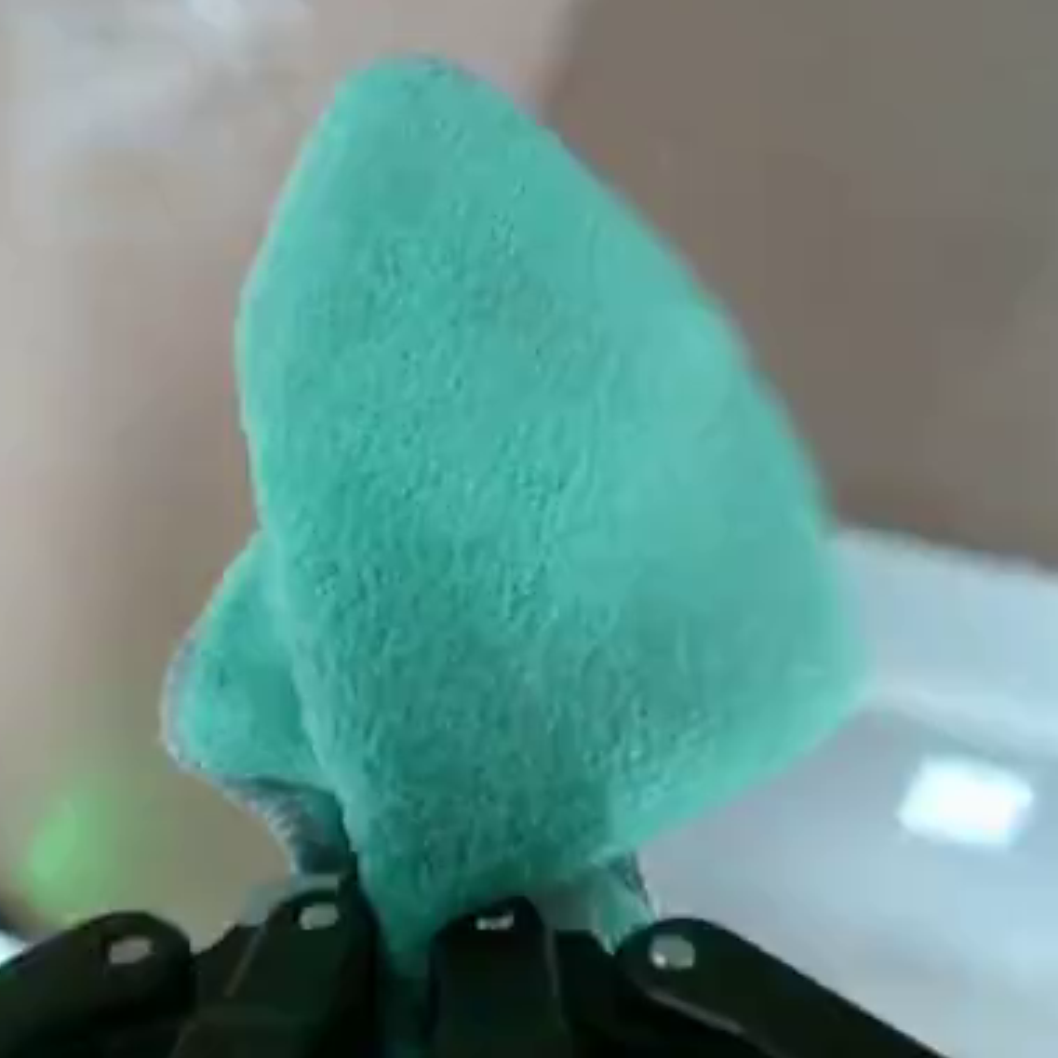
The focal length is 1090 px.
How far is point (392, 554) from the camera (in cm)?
13.5
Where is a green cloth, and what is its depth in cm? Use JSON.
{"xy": [526, 621], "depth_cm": 13.2}
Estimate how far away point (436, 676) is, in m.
0.130
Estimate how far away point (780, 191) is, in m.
0.328
